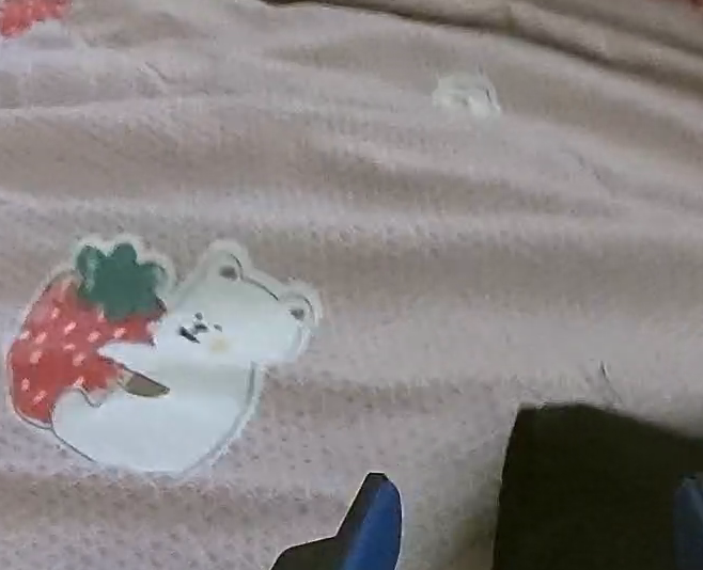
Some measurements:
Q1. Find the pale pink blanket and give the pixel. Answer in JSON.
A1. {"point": [426, 208]}

